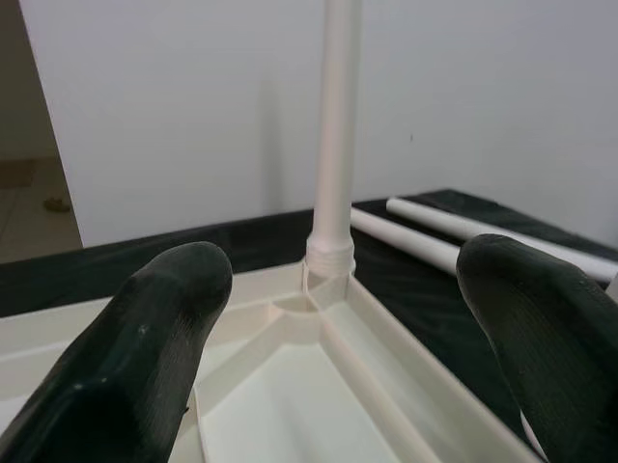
[INFO] camera depth of the surface at (61, 122): 44.5 cm.
[INFO] point-to-point distance the surface at (342, 258)–the surface at (172, 384): 31.0 cm.
[INFO] the surface at (172, 384) z distance from camera: 6.8 cm.
